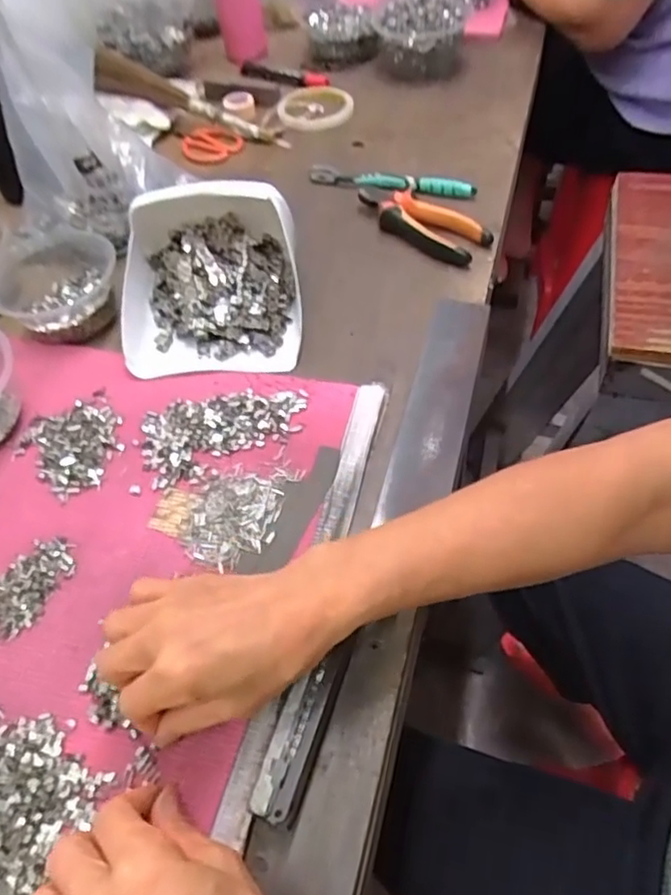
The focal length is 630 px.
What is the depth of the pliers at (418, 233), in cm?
64.7
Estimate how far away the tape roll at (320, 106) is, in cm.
81.8
